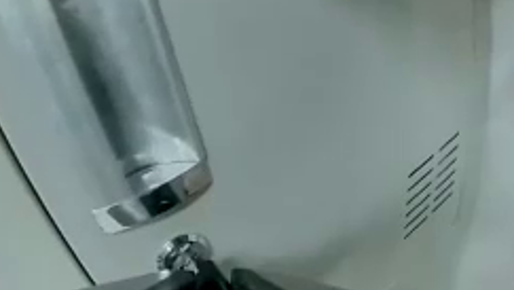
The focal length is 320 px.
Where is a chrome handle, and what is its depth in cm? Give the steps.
Pixel: (87, 49)
Opposite edges: (43, 71), (165, 29)
Apparent size = √((165 − 43)² + (71 − 29)²) = 129 px
Physical size ≈ 4.1 cm
Depth = focal length × physical size ÷ apparent size = 320 × 4.1 ÷ 129 = 10.2 cm
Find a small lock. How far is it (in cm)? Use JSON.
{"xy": [182, 259], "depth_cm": 12.8}
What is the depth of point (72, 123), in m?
0.099
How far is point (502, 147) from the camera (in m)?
0.224
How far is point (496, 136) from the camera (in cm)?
22.2
